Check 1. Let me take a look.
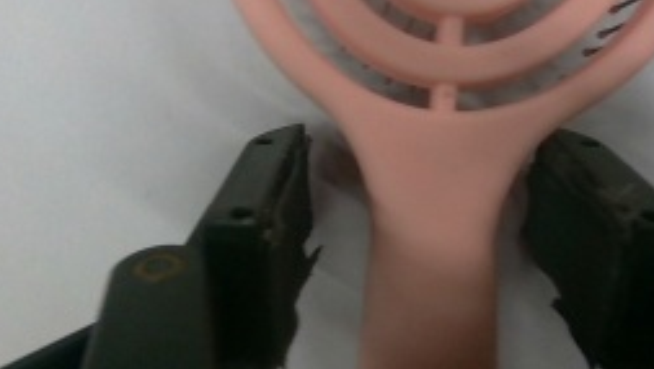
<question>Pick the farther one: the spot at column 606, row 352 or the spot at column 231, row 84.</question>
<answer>Farther: the spot at column 231, row 84</answer>
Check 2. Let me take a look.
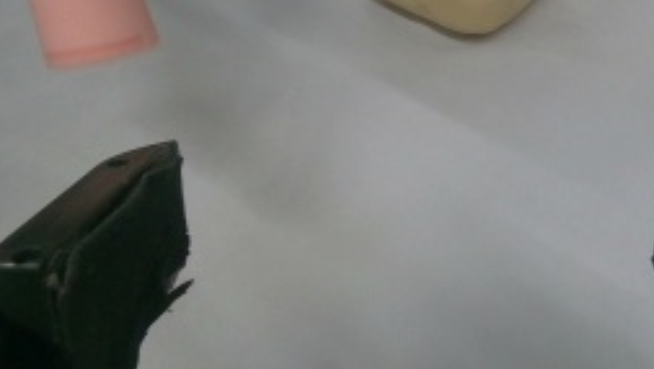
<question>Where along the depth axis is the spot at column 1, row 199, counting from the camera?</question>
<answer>It's about 23.5 cm away.</answer>
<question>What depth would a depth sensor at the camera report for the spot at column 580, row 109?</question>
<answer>That's 23.6 cm.</answer>
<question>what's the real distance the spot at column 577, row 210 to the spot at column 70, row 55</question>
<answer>Straight line: 17.6 cm.</answer>
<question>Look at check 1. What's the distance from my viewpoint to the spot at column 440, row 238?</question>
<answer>About 8.6 cm from the camera.</answer>
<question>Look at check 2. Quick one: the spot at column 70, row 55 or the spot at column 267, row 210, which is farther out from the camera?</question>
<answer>The spot at column 267, row 210 is further.</answer>
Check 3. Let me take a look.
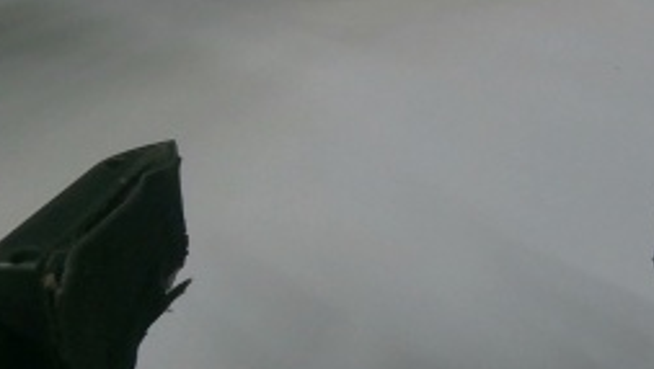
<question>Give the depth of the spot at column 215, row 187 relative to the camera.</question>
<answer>Roughly 19.8 cm.</answer>
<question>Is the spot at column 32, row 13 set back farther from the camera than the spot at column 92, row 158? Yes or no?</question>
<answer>Yes</answer>
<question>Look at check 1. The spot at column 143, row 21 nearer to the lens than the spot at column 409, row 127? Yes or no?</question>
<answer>No</answer>
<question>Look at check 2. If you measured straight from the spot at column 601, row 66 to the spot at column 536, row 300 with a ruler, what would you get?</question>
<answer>They're about 12.8 cm apart.</answer>
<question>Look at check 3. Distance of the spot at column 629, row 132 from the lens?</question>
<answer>I'd estimate 19.8 cm.</answer>
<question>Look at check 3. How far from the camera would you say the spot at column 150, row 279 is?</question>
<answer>About 8.4 cm.</answer>
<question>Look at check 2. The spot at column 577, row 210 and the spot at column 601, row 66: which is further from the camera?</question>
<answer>I'd go with the spot at column 601, row 66.</answer>
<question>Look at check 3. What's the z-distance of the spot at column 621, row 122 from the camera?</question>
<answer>Depth: 20.2 cm.</answer>
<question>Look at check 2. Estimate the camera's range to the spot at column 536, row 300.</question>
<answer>18.8 cm.</answer>
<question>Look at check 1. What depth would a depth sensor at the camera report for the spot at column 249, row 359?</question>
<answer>Close to 7.4 cm.</answer>
